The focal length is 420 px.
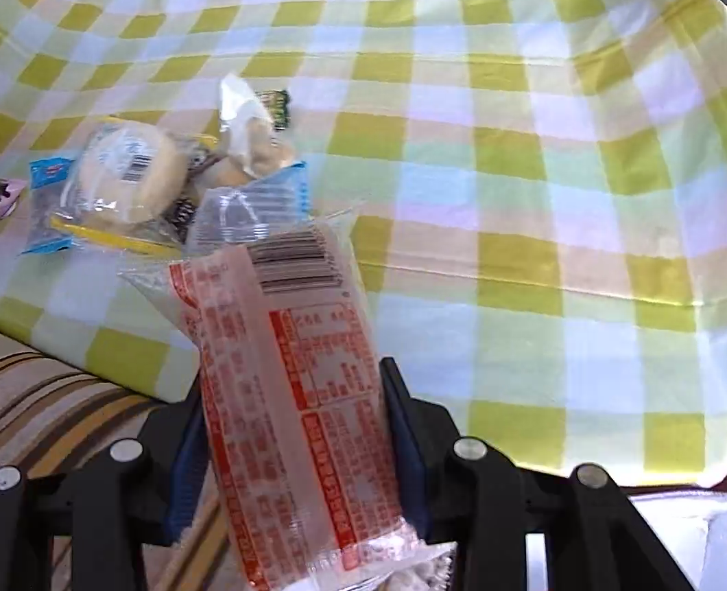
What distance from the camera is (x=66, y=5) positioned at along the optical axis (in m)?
0.40

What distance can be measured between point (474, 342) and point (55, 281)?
290mm

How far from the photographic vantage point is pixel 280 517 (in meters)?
0.09

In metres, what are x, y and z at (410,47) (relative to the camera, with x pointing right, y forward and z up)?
(0.057, 0.386, 0.256)

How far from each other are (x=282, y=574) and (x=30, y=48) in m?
0.66

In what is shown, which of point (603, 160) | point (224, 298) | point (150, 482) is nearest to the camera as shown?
point (150, 482)

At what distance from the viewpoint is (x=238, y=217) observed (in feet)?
0.70

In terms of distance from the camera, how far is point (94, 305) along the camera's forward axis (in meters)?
0.24

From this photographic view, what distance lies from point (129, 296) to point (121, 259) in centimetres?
3.5

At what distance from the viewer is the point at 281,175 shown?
0.22 m

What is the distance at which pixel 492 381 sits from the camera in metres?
0.22

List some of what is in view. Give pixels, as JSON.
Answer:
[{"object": "clear plastic box", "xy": [714, 554]}]

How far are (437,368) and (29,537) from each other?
0.20 metres

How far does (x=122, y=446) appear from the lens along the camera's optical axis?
7.4cm

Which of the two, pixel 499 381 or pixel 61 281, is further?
pixel 61 281

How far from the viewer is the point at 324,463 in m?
0.09

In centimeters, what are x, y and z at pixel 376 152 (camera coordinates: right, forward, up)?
(1.2, 30.8, 10.8)

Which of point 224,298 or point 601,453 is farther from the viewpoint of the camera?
point 601,453
